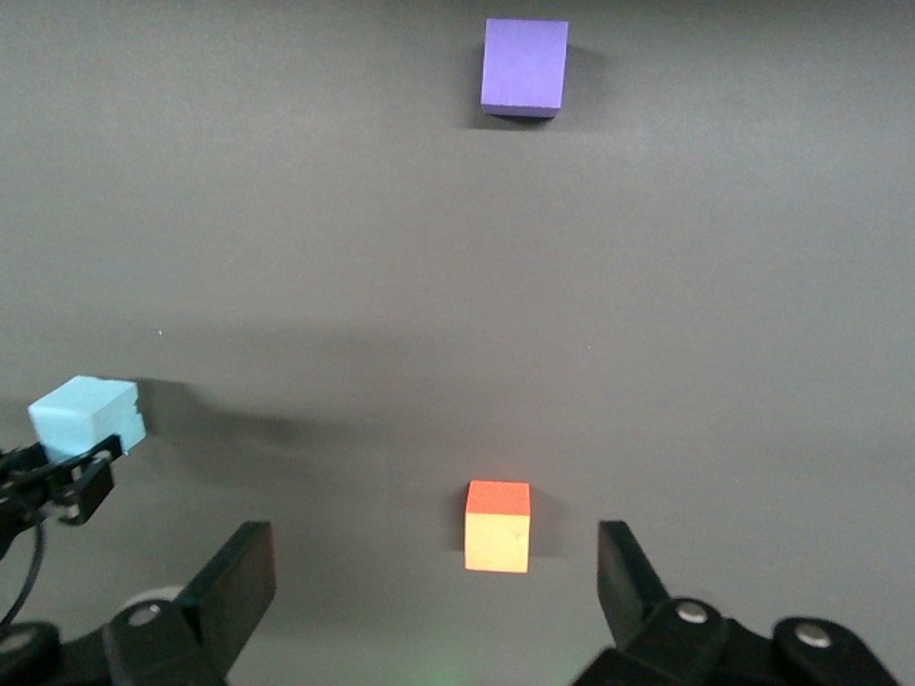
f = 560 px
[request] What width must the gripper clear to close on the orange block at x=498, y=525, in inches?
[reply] ~2.5 inches
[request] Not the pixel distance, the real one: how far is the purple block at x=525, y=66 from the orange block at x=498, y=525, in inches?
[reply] ~15.4 inches
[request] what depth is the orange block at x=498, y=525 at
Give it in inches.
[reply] ~20.4 inches
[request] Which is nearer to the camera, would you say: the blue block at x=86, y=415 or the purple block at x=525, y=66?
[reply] the purple block
